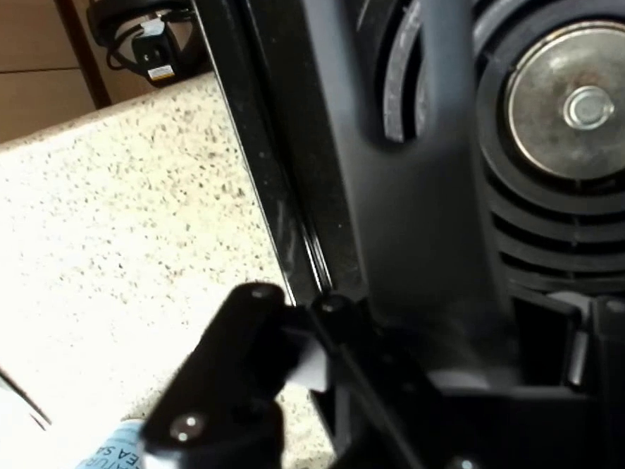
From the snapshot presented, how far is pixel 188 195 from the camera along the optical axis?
0.321 meters

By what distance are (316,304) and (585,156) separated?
0.124 meters

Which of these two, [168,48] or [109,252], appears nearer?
[109,252]

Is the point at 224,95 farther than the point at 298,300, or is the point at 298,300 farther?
the point at 298,300

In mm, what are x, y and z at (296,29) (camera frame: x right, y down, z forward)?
(-7, -85, 216)

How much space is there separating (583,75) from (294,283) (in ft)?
0.491

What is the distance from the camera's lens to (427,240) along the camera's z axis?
0.389 feet

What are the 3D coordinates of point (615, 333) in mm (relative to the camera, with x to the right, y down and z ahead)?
(65, 21, 108)

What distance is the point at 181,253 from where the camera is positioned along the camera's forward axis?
1.109 ft

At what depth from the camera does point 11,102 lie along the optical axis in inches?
39.69

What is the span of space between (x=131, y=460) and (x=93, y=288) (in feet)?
1.061

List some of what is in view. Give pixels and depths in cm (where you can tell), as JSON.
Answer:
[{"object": "coil burner", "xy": [592, 101], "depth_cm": 17.7}, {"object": "blue package", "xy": [113, 446]}]

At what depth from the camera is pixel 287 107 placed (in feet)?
0.747

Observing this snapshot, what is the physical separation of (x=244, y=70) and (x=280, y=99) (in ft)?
0.063

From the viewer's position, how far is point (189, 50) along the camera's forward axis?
909 mm

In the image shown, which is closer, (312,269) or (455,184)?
(455,184)

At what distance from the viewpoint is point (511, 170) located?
7.77 inches

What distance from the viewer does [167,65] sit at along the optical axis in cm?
91.2
